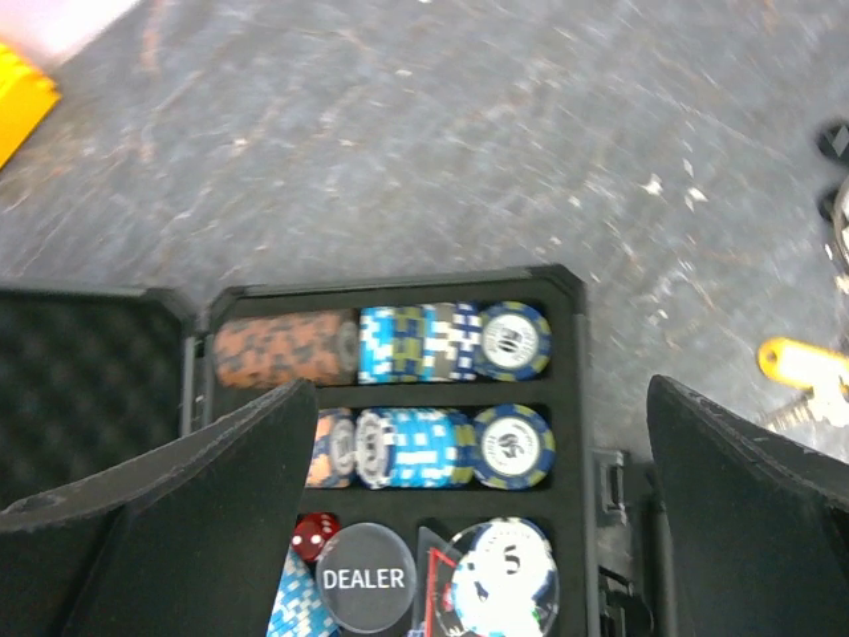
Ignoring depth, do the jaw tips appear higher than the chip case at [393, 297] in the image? No.
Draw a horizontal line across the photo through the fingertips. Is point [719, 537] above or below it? Below.
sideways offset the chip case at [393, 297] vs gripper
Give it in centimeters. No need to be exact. 5 cm to the left.
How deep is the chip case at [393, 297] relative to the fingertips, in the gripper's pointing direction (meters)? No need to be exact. 0.12 m.
